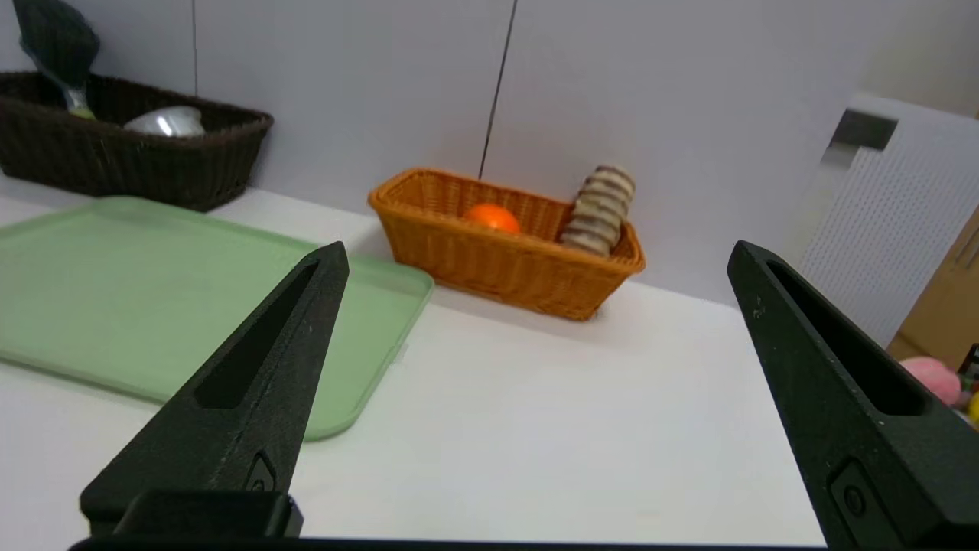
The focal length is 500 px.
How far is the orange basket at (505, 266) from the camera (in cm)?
48.9
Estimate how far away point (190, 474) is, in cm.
6.2
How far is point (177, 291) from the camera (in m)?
0.424
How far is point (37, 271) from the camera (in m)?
0.409
